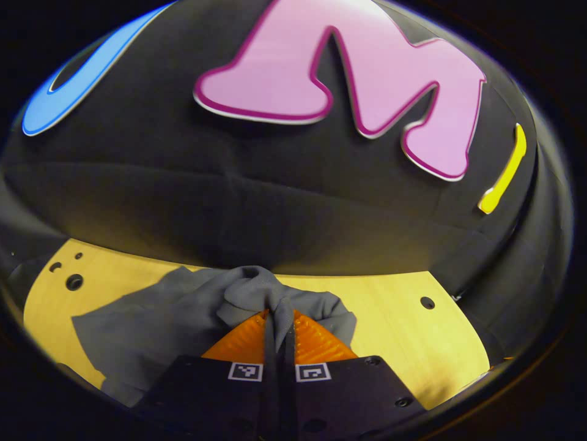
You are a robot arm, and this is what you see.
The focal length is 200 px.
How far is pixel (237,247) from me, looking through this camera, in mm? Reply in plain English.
Pixel (237,247) is at a depth of 291 mm.
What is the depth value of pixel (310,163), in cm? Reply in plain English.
The camera sees pixel (310,163) at a depth of 19.1 cm.
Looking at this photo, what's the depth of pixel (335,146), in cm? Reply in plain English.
From the viewpoint of this photo, pixel (335,146) is 17.8 cm away.
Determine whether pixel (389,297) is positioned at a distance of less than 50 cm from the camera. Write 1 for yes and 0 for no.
1
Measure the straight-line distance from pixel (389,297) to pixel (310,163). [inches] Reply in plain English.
As the crow flies, pixel (389,297) to pixel (310,163) is 15.3 in.
